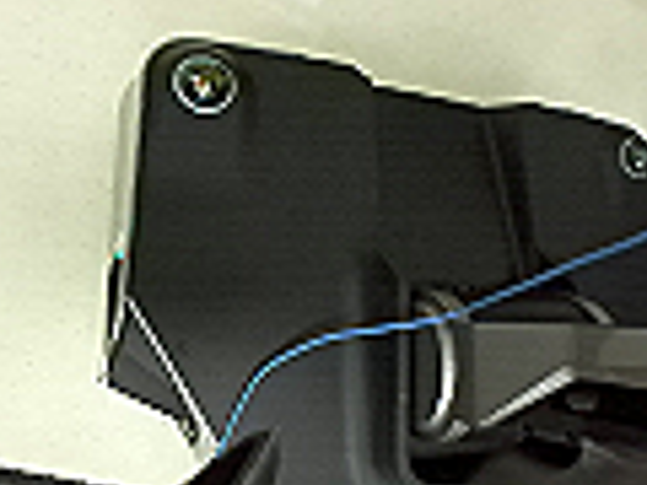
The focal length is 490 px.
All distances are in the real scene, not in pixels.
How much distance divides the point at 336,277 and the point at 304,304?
0.039 metres

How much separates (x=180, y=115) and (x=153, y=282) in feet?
0.494

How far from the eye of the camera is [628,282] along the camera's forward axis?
0.573m

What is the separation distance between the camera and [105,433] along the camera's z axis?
65.4 centimetres

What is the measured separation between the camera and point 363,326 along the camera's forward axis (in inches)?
16.94

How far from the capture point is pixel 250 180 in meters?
0.449

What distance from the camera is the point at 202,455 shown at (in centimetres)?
43.9

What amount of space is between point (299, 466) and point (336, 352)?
3.76 inches

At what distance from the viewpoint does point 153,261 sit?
41.2cm

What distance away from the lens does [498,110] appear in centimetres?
60.2

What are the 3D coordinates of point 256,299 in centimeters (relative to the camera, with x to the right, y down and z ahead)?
(-5.7, 4.9, 42.2)

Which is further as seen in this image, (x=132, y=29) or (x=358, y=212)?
(x=132, y=29)

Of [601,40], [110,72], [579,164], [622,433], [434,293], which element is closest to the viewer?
[622,433]

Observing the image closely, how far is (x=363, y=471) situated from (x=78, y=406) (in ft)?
1.403

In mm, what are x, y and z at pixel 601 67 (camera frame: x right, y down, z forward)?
(597, -377, 1027)

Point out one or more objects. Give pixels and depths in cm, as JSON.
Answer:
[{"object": "pale floor", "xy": [2, 191], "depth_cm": 65.8}]

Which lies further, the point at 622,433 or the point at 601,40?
the point at 601,40

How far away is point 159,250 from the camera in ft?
1.361
